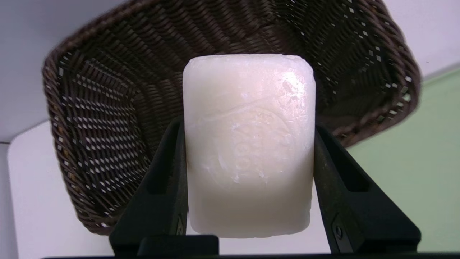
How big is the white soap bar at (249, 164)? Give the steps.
Physical size ≈ 8.8 cm
Opposite edges: (248, 54), (251, 237)
Size in the image = √((251 - 248)² + (237 - 54)²) = 183 px
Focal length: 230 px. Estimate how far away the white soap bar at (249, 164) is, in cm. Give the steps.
Distance from the camera = focal length × physical size / size in the image = 230 × 8.8 / 183 = 11.1 cm
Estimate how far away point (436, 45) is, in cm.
25.2
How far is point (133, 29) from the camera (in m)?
0.23
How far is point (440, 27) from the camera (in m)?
0.26
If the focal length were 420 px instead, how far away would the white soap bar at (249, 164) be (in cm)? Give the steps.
Distance from the camera = focal length × physical size / size in the image = 420 × 8.8 / 183 = 20.2 cm
